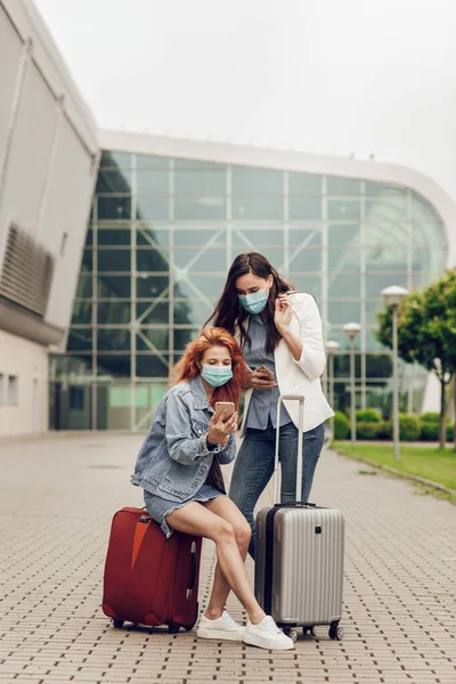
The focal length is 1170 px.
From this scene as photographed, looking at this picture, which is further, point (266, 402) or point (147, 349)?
point (147, 349)

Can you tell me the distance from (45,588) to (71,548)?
7.23 ft

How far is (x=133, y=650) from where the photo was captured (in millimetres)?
5559

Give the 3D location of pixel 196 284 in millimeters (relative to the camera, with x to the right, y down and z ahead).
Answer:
(-1210, -2223, 45219)

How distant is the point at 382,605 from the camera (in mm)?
7055

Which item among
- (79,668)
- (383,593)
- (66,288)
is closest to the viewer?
(79,668)

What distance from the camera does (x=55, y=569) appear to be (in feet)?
28.2

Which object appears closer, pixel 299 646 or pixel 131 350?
pixel 299 646

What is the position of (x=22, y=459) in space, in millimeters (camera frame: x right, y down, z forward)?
(-4458, 2556, 25375)

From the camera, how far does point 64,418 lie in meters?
45.7

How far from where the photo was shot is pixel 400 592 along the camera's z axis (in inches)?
301

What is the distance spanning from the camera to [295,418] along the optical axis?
5.90 meters

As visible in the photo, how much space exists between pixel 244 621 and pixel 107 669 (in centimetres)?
153

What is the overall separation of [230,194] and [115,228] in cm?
471

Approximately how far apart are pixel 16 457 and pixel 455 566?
18.7 meters

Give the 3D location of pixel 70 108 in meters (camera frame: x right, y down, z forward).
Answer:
(-5.19, -7.67, 38.53)

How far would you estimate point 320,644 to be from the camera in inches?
229

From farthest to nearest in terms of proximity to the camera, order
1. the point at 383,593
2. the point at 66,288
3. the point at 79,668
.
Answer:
1. the point at 66,288
2. the point at 383,593
3. the point at 79,668

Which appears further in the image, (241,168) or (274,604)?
(241,168)

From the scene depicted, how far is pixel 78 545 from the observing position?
10.1m

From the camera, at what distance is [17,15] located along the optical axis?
29.3 m

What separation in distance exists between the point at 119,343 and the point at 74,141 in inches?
344

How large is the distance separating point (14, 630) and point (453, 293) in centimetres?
2553
